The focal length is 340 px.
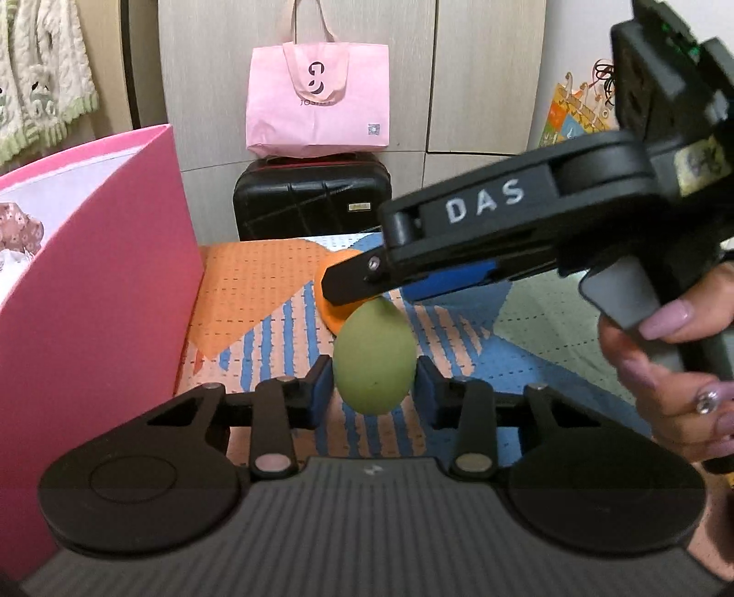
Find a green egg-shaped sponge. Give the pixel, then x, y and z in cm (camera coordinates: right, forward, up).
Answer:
[373, 368], at (0.1, 13.9, -3.5)

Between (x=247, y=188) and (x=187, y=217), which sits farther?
(x=247, y=188)

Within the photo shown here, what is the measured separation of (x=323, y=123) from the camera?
67.7cm

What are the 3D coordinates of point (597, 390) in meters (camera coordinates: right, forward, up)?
(0.133, 0.162, -0.062)

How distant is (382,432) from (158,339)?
117 millimetres

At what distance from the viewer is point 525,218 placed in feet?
0.246

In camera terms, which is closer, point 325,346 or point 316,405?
point 316,405

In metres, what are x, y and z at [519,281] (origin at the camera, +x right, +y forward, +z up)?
(0.111, 0.239, 0.002)

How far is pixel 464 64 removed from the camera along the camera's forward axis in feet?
2.499

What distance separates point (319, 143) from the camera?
68.9 centimetres

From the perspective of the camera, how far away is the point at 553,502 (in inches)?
1.66

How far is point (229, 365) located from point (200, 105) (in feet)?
2.647

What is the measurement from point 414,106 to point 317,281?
785mm

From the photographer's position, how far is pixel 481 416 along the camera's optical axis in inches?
3.20

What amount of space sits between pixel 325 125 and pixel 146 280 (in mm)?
640

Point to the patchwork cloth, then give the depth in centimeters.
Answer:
(257,294), 21.7 centimeters

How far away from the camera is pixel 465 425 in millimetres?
78

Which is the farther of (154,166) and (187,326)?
(187,326)

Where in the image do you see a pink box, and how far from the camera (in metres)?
(115,276), 0.107 metres

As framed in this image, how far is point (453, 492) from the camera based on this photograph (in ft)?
0.162
